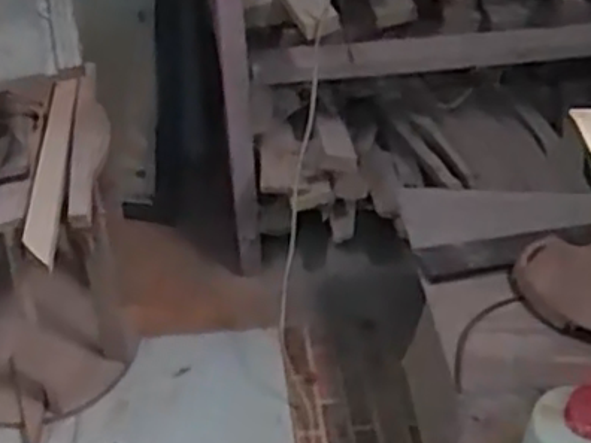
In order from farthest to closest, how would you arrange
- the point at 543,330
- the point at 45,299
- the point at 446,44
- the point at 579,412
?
the point at 45,299 → the point at 446,44 → the point at 543,330 → the point at 579,412

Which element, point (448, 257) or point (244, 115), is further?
point (244, 115)

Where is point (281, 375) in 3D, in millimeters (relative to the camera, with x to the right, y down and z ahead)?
(-28, 291, 1715)

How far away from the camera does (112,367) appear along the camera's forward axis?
1.675 meters

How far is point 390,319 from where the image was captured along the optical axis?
1.800 meters

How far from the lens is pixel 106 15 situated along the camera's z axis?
1.865 metres

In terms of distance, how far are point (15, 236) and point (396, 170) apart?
82.1 centimetres

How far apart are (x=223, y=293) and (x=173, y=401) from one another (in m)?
0.318

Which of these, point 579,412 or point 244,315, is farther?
point 244,315

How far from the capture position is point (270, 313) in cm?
184.7

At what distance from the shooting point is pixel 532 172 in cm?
181.6

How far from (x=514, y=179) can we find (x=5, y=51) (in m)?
1.082

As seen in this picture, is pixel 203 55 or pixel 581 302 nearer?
pixel 581 302

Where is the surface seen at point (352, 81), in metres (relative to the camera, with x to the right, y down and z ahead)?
(0.100, -0.246, 1.562)

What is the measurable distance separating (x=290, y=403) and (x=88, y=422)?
37.0 cm

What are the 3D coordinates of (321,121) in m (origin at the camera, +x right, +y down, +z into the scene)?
(0.049, -0.190, 1.688)

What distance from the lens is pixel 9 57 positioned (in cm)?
113.1

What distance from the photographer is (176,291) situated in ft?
6.339

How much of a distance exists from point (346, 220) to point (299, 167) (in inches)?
8.97

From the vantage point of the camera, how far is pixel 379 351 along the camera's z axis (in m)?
1.753

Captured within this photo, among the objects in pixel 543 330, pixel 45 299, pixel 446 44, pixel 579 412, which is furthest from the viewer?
pixel 45 299

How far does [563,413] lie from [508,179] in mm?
1293

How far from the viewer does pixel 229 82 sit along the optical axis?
156.5 centimetres
